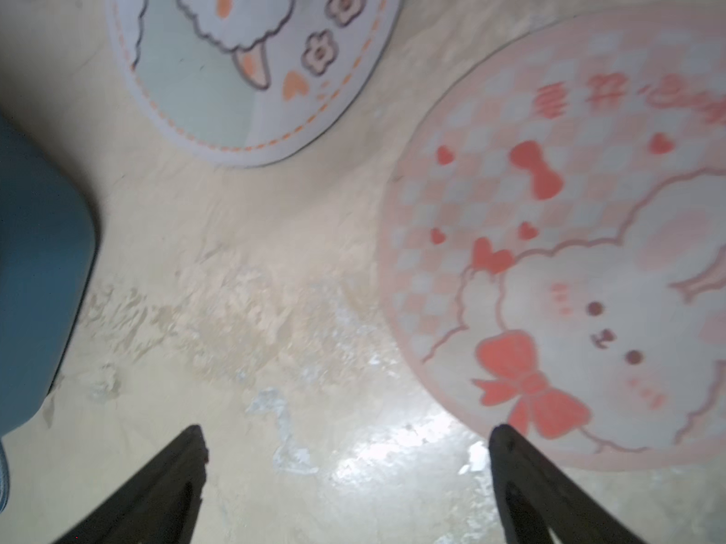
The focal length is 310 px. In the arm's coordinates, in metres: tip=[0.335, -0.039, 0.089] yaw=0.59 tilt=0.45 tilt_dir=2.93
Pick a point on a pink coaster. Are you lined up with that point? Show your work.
Pink coaster: at (587, 239)
Going straight down, the gripper lands at: (395, 351)
Gap right in the image ≈ 0.082 m
Gap up in the image ≈ 0.059 m
Image right, in the arm's axes = (cos(yaw), sin(yaw)) = (cos(0.59), sin(0.59)) = (0.831, 0.556)
Image up, in the arm's axes = (-sin(yaw), cos(yaw)) = (-0.556, 0.831)
Move = gap right · image right + gap up · image up = 0.082 · (0.831, 0.556) + 0.059 · (-0.556, 0.831) = (0.035, 0.095) m
Target = tip + move = (0.335, -0.039) + (0.035, 0.095) = (0.370, 0.056) m
Length of the move = √(0.035² + 0.095²) = 0.101 m
Lined up (within 0.02 m)? 0.101 ≥ 0.02, so no
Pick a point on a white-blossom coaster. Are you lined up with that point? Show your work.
White-blossom coaster: at (245, 75)
Going straight down, the gripper lands at: (395, 351)
Gap right in the image ≈ -0.083 m
Gap up in the image ≈ 0.138 m
Image right, in the arm's axes = (cos(yaw), sin(yaw)) = (cos(0.59), sin(0.59)) = (0.831, 0.556)
Image up, in the arm's axes = (-sin(yaw), cos(yaw)) = (-0.556, 0.831)
Move = gap right · image right + gap up · image up = -0.083 · (0.831, 0.556) + 0.138 · (-0.556, 0.831) = (-0.146, 0.069) m
Target = tip + move = (0.335, -0.039) + (-0.146, 0.069) = (0.189, 0.030) m
Length of the move = √((-0.146)² + 0.069²) = 0.161 m
Lined up (within 0.02 m)? 0.161 ≥ 0.02, so no
